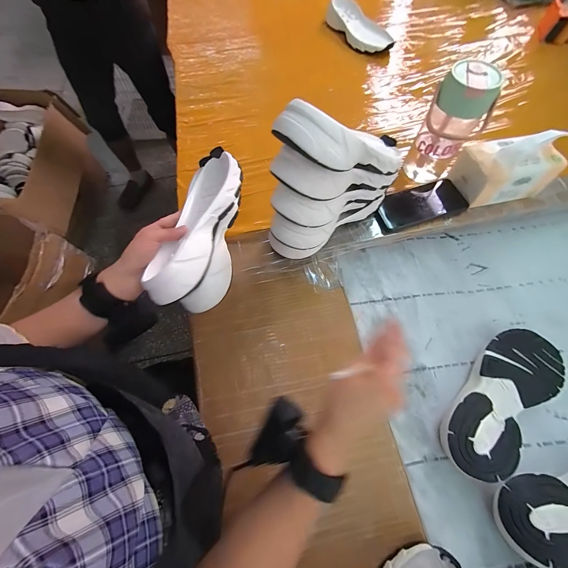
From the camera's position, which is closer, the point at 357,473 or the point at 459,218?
the point at 357,473

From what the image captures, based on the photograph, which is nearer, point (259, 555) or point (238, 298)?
point (259, 555)

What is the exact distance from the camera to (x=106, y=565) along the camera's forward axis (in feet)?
0.453

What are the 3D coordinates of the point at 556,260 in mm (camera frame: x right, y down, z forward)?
(545, -47, 531)

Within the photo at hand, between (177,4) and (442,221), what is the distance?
1117 millimetres

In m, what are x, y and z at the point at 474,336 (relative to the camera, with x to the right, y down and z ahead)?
(0.333, 0.093, 0.466)

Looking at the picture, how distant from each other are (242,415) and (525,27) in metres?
1.334

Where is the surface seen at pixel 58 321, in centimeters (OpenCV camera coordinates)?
(-29.9, 5.0, 35.3)

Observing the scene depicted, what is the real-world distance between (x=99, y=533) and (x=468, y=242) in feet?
2.201

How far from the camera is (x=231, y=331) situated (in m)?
0.435

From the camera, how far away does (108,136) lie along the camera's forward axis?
117.7 centimetres

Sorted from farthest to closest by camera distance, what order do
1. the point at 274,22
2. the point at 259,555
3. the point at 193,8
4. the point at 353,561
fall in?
the point at 274,22 > the point at 193,8 > the point at 353,561 > the point at 259,555

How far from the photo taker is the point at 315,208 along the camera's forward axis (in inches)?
14.10

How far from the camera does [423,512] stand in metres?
0.358

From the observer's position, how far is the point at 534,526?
31.2 centimetres

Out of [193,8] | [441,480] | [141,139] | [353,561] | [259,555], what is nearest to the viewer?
[259,555]

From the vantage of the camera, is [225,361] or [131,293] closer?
[131,293]

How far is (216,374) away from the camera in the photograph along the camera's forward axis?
408 millimetres

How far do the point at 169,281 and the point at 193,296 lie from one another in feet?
0.176

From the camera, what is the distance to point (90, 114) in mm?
1057

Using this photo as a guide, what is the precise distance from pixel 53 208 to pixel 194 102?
1023mm

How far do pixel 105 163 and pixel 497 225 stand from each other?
1823mm

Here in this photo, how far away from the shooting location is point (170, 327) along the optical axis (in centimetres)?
115.9
